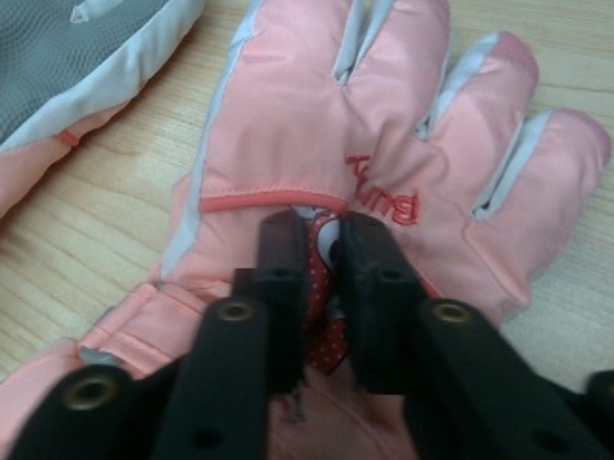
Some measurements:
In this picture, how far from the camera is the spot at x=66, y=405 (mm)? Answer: It's 52 millimetres away.
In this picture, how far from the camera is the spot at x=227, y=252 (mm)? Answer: It's 98 millimetres away.
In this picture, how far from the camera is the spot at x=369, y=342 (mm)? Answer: It's 76 millimetres away.
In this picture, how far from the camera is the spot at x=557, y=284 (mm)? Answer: It's 124 millimetres away.
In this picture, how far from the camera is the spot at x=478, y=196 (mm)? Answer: It's 107 millimetres away.
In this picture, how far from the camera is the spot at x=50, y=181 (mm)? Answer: It's 150 millimetres away.
